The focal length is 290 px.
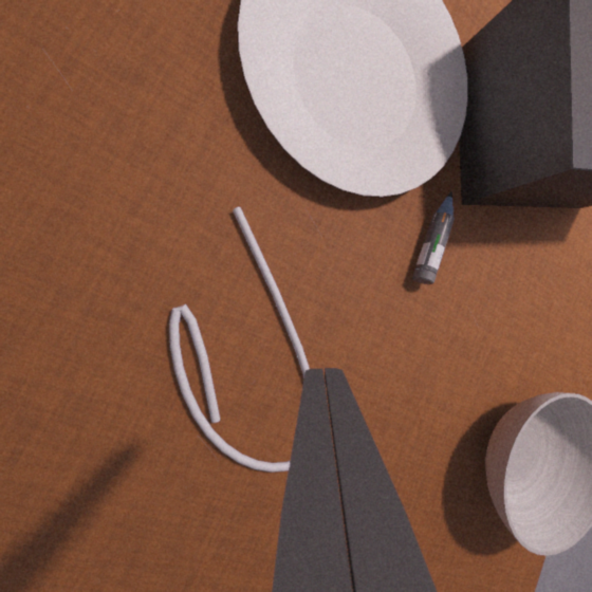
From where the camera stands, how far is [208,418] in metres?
0.215

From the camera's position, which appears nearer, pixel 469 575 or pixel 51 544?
pixel 51 544

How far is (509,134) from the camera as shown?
23.6 cm

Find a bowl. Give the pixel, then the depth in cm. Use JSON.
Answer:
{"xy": [543, 470], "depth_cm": 31.7}

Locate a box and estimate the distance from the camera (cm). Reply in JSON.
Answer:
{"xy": [530, 108], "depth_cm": 22.1}

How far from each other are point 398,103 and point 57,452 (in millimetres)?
367

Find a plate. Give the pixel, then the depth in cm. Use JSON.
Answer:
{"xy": [357, 87], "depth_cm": 24.3}

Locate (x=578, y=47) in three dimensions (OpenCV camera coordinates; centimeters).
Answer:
(19.1, -16.8, 19.8)

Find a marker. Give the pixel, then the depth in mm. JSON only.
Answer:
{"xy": [435, 243], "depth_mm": 255}

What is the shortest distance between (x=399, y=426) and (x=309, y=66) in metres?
0.313

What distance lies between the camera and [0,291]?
0.176 meters

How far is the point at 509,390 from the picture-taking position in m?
0.309

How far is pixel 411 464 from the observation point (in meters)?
0.272

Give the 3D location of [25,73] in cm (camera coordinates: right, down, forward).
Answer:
(-16.4, -13.5, 17.8)

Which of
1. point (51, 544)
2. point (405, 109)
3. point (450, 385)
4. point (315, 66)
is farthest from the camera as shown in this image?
point (450, 385)

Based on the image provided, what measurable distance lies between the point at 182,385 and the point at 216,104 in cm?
20.3

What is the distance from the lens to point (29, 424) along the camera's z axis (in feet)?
0.597

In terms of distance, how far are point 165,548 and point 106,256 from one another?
20.8cm

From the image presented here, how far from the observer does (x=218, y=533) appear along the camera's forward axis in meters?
0.219

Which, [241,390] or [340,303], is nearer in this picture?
[241,390]

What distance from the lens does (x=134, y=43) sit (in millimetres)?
196
